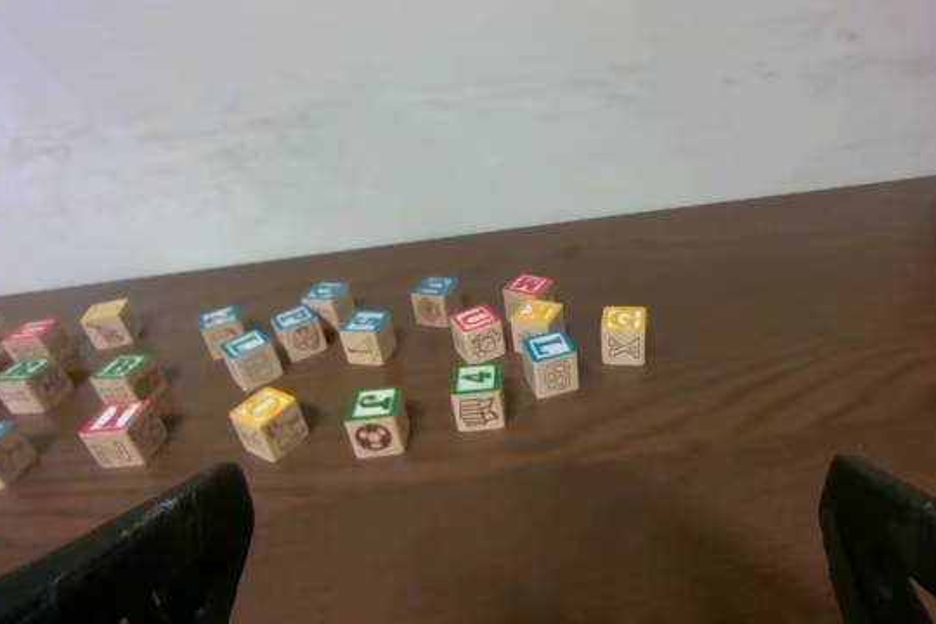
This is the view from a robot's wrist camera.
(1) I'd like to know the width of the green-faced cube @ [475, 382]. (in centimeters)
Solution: 3.0 cm
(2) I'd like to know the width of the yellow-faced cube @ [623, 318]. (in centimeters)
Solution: 3.0 cm
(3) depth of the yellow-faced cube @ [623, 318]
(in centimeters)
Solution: 39.5 cm
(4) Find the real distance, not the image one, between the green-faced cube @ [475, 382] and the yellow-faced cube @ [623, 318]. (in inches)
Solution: 4.6 in
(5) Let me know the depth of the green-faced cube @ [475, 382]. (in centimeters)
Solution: 35.0 cm
